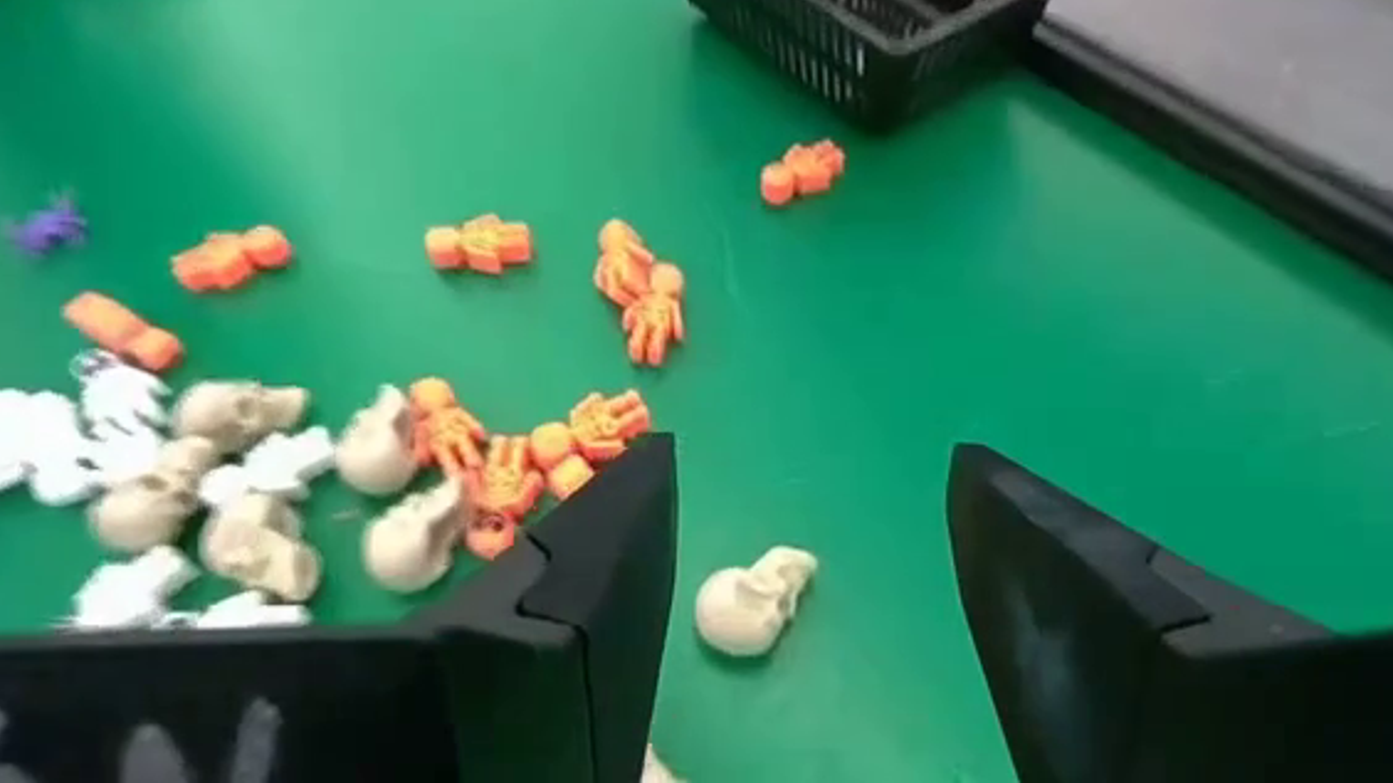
Am I right that the cream skull is wider than 5 centimetres? (Y/N) Answer: N
